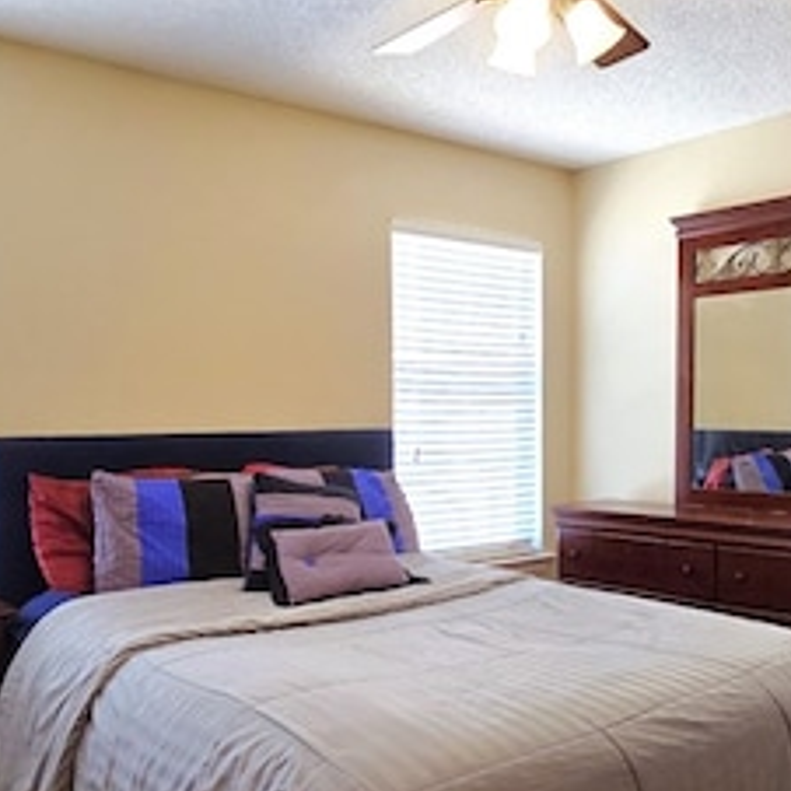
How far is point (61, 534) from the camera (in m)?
3.023
